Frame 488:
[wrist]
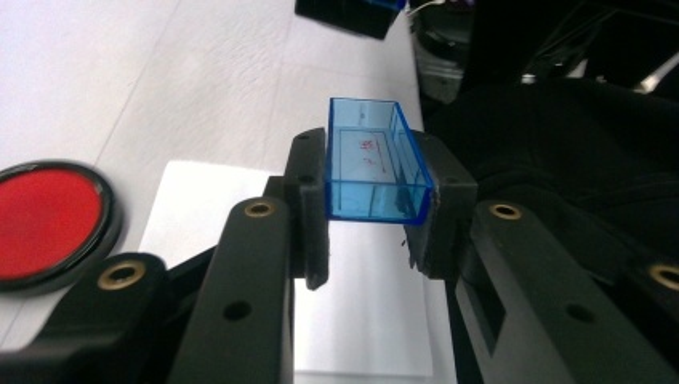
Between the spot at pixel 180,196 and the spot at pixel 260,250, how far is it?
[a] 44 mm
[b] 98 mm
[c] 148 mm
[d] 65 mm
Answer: [c]
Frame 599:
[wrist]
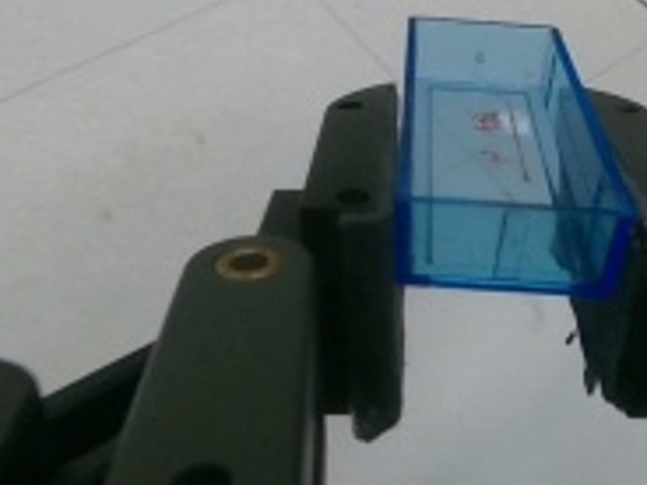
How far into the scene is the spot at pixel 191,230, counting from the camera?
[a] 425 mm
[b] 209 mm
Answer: [b]
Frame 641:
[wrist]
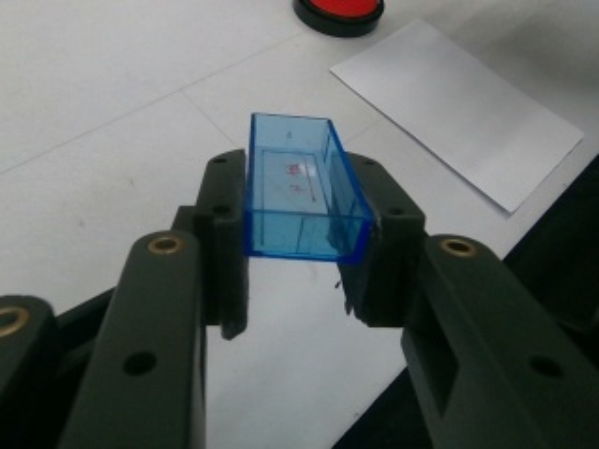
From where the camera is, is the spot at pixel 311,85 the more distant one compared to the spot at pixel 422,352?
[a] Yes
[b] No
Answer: [a]
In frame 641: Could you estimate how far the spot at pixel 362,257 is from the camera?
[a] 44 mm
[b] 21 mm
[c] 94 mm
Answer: [c]
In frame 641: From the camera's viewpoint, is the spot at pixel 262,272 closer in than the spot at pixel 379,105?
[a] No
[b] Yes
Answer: [b]
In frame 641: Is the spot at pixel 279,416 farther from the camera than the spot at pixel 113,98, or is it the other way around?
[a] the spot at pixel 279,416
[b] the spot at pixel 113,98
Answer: [b]
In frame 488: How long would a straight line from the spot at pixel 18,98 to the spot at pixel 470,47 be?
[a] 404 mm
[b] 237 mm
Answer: [a]
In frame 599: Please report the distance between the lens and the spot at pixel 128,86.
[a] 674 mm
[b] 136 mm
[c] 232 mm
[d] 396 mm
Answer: [c]
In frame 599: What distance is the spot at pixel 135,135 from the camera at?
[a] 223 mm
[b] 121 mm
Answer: [a]
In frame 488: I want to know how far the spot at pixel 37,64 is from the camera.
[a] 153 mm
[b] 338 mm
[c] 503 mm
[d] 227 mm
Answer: [d]
